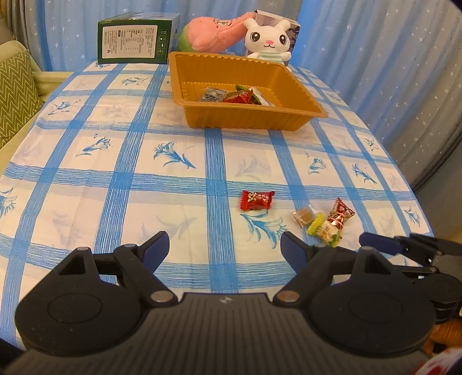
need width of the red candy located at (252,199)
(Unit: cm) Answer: Roughly 2.1 centimeters.
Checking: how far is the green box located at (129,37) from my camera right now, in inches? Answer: Roughly 16.3 inches.
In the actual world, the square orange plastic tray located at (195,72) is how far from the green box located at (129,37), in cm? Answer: Roughly 22.4 centimeters.
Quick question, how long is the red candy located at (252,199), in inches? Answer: Roughly 1.4 inches.
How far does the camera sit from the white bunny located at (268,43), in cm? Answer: Roughly 46.6 centimeters.
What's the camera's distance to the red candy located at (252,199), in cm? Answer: Roughly 25.1 centimeters.
